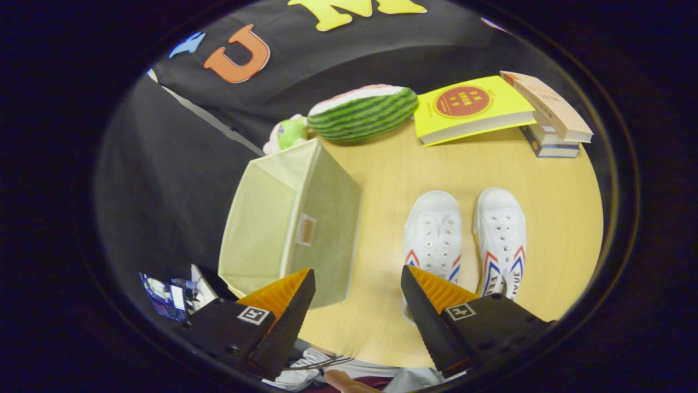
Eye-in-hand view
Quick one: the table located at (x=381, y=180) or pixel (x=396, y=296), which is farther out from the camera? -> table located at (x=381, y=180)
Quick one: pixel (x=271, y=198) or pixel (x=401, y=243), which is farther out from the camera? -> pixel (x=271, y=198)
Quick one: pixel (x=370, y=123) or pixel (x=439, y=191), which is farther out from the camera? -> pixel (x=370, y=123)
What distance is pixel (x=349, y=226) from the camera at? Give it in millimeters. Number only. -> 319
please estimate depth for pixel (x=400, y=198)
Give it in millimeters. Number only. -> 332
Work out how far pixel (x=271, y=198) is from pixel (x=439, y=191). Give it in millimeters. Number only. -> 348
